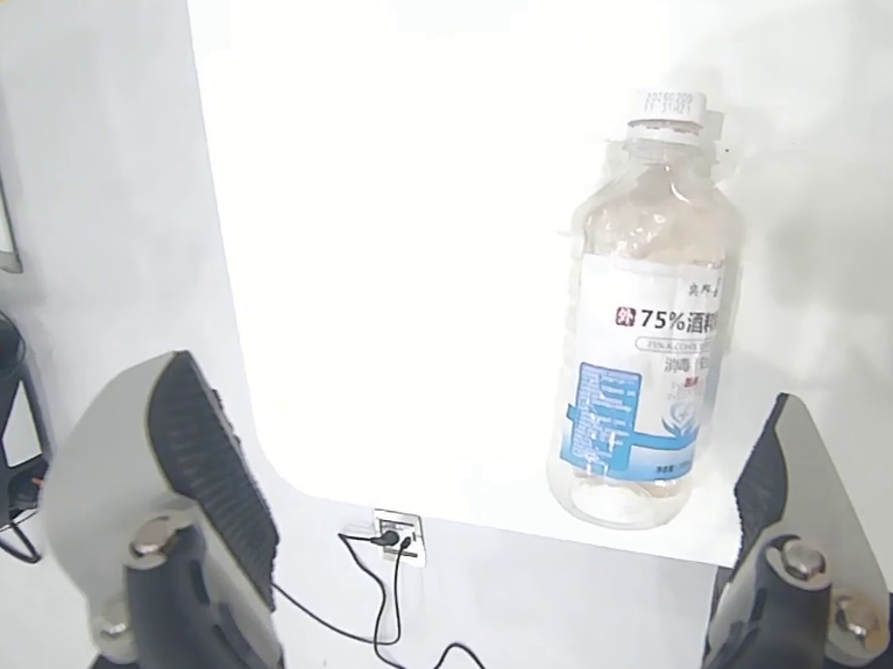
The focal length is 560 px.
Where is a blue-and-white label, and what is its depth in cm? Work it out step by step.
Position in the image: (646, 321)
Edges: (628, 479), (653, 263)
Apparent size = √((653 − 628)² + (479 − 263)²) = 217 px
Real size ≈ 8.7 cm
Depth = focal length × real size ÷ apparent size = 560 × 8.7 ÷ 217 = 22.5 cm
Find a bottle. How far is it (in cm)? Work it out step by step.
Position in the image: (652, 240)
Edges: (624, 527), (669, 92)
Apparent size = √((669 − 624)² + (527 − 92)²) = 437 px
Real size ≈ 17.6 cm
Depth = focal length × real size ÷ apparent size = 560 × 17.6 ÷ 437 = 22.6 cm
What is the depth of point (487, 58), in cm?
26.8
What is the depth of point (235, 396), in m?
1.264
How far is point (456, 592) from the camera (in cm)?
111.8
